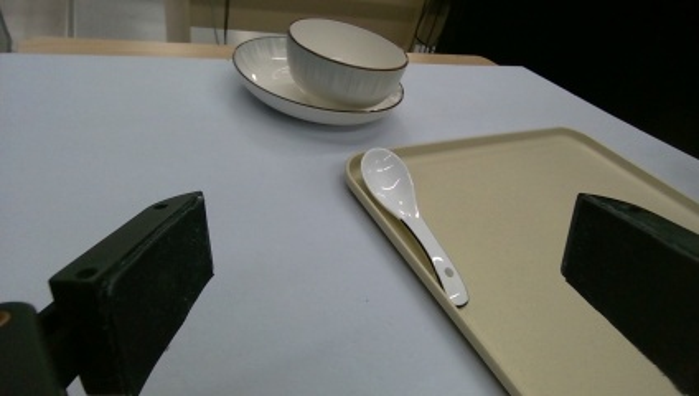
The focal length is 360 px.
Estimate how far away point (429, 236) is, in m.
0.247
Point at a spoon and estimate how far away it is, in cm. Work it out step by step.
Location: (408, 208)
Edge pixels: (370, 151), (466, 303)
Size in pixels = √((466 − 370)² + (303 − 151)²) = 180 px
Physical size ≈ 13.2 cm
Distance = focal length × physical size ÷ size in pixels = 360 × 13.2 ÷ 180 = 26.4 cm
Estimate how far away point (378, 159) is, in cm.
28.4
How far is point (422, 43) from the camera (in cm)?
184.7
